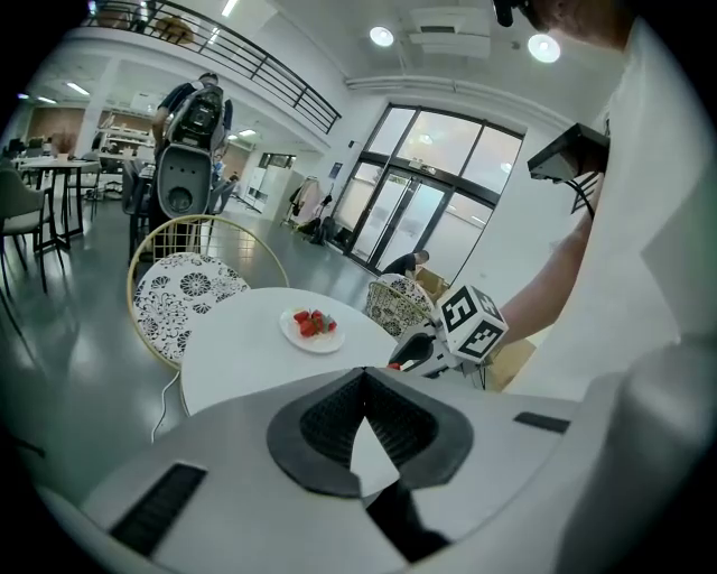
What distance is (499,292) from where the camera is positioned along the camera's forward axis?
99.62 inches

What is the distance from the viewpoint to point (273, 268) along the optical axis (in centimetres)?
223.8

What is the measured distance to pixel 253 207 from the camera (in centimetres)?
445.1

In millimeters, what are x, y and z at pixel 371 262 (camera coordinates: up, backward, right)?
(503, -4037, 271)

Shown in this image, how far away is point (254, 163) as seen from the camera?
4297mm

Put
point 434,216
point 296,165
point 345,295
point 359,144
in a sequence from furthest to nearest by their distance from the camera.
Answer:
point 296,165 → point 359,144 → point 434,216 → point 345,295

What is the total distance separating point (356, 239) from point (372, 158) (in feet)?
7.189

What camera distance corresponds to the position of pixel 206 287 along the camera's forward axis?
0.463m

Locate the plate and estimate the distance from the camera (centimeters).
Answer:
[305, 341], 32.5 centimeters

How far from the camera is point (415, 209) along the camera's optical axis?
11.440 feet

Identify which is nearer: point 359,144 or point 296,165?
point 359,144

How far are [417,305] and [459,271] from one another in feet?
9.260

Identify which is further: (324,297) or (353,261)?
(353,261)

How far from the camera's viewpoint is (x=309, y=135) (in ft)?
11.382

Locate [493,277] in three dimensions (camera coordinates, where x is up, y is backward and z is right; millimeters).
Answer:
(113, -2586, 2395)

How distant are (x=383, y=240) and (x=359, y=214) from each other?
0.948m

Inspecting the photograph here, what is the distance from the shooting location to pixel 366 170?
12.877 ft

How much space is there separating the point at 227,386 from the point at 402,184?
433.5 cm
